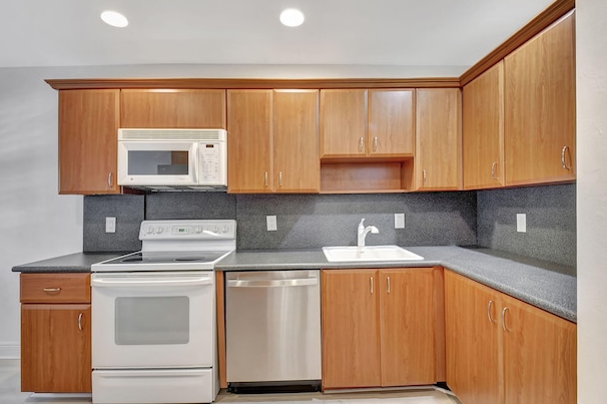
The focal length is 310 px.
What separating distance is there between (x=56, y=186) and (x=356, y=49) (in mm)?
2694

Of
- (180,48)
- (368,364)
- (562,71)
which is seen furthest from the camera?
(180,48)

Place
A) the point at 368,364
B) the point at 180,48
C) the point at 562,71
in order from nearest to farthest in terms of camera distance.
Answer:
the point at 562,71, the point at 368,364, the point at 180,48

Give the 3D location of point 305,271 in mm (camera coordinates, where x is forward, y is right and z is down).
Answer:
(1998, 11, 444)

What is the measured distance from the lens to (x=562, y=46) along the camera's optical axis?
1366mm

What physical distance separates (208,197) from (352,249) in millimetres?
1253

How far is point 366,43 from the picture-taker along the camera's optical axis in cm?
236

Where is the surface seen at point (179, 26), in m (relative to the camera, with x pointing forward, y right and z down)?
(2.17, -0.84, -1.20)

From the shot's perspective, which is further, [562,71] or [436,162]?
[436,162]

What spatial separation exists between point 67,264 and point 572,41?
2966mm

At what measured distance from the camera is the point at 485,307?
1.50 metres

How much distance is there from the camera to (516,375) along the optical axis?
4.22 ft

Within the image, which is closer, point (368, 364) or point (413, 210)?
point (368, 364)

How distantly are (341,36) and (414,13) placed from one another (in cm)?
51

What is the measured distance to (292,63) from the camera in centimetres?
265

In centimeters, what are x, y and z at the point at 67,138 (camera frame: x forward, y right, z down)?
(229, -170, -45)

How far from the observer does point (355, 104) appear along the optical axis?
2330mm

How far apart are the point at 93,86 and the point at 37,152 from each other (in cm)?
87

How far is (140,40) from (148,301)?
6.07 ft

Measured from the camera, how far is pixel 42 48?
2426 millimetres

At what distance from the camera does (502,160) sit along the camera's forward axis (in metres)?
1.81

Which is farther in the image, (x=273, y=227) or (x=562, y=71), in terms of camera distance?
(x=273, y=227)

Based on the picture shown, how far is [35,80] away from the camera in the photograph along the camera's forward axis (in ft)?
8.69
